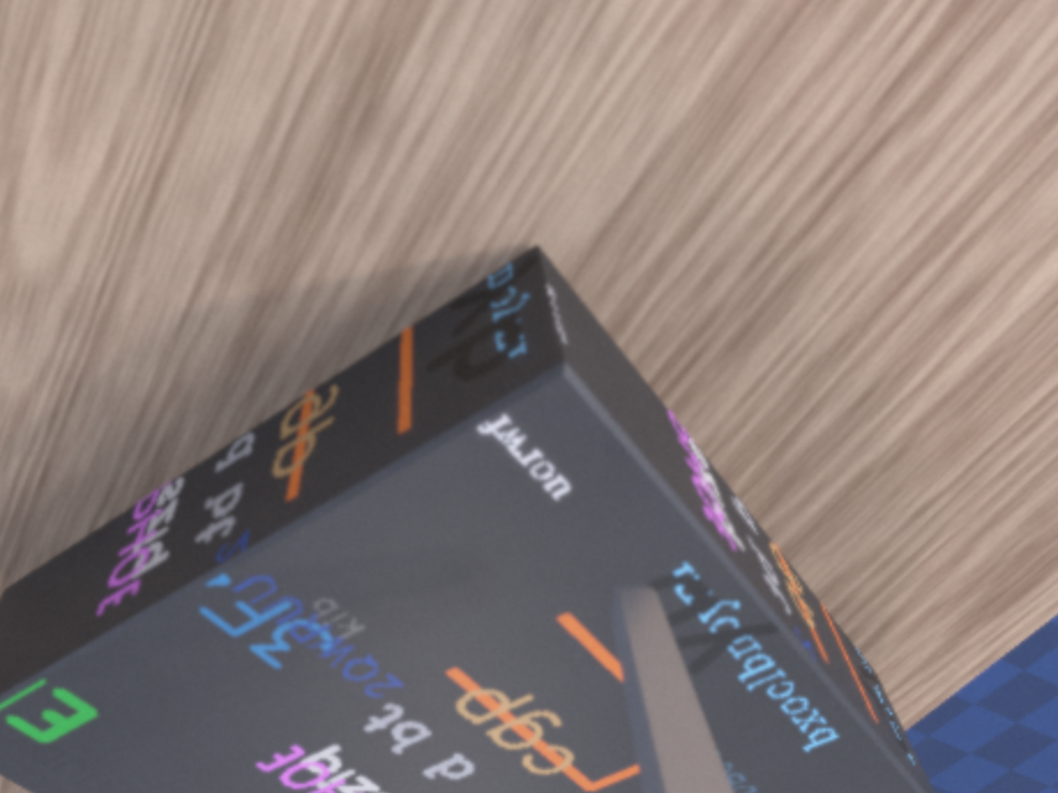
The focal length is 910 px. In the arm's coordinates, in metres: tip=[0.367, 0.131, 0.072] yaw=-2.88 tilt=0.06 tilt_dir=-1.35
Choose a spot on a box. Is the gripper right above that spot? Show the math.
Box: pixel (434, 628)
Where the gripper would land: (251, 400)
Gap right in the picture ≈ 0.027 m
Gap up in the picture ≈ -0.016 m
Picture right, in the arm's axes = (cos(yaw), sin(yaw)) = (cos(-2.88), sin(-2.88)) = (-0.966, -0.259)
Picture up, in the arm's axes = (-sin(yaw), cos(yaw)) = (0.259, -0.966)
Move = gap right · picture right + gap up · picture up = 0.027 · (-0.966, -0.259) + (-0.016) · (0.259, -0.966) = (-0.030, 0.008) m
Target = tip + move = (0.367, 0.131) + (-0.030, 0.008) = (0.337, 0.139) m
Length of the move = √((-0.030)² + 0.008²) = 0.031 m
Lined up (within 0.02 m)? 0.031 ≥ 0.02, so no
